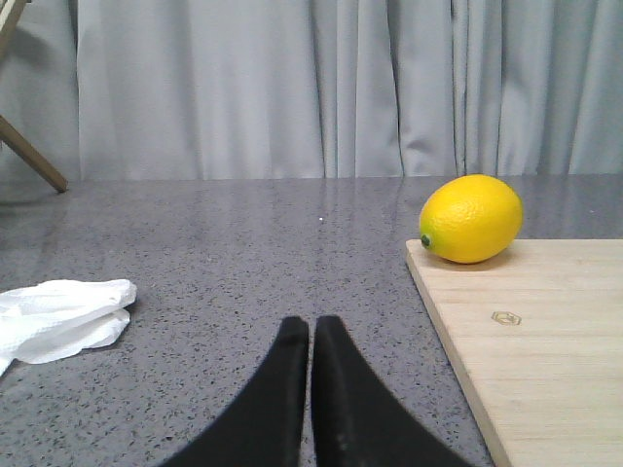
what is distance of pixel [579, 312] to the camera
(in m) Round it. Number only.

0.32

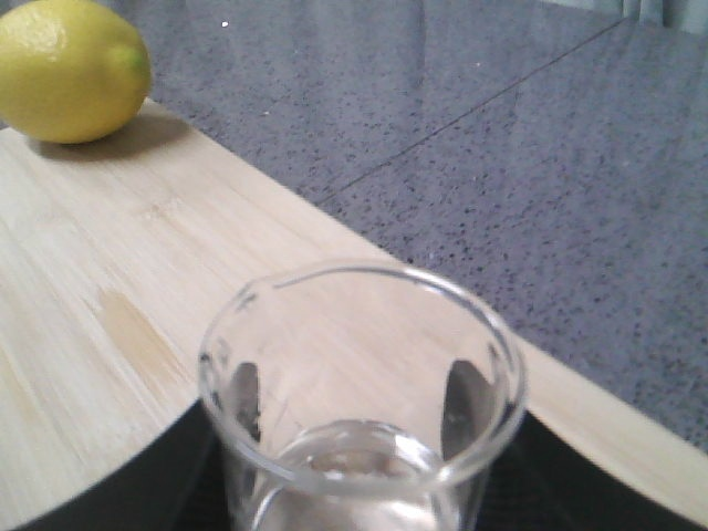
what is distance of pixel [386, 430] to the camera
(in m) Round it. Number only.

0.13

